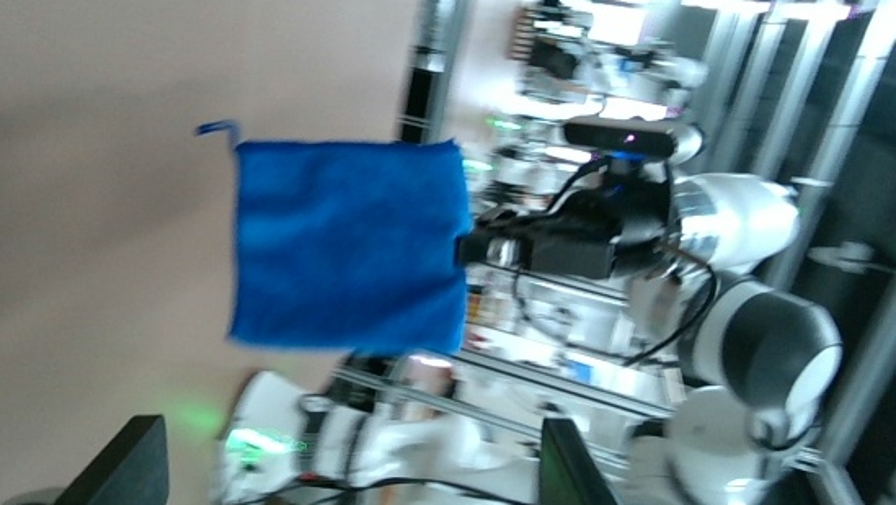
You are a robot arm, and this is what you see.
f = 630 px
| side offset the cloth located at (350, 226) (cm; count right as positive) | -2 |
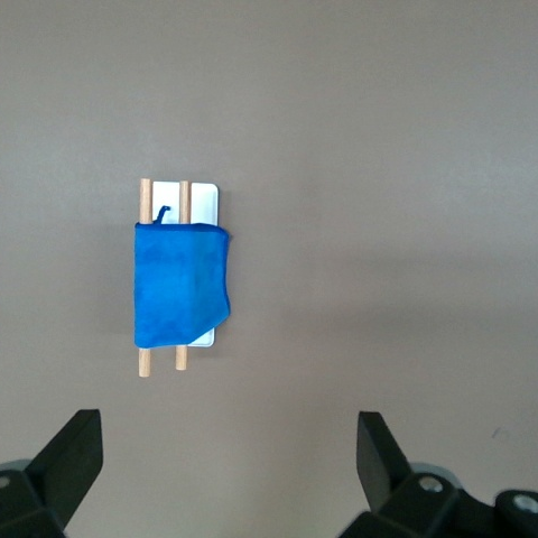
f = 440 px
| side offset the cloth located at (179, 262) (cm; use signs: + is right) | -8 |
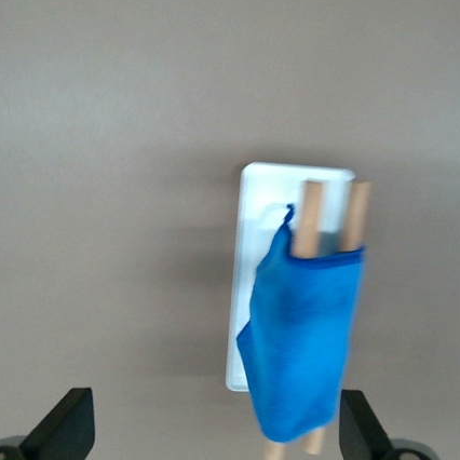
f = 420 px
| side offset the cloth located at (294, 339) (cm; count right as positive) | 5 |
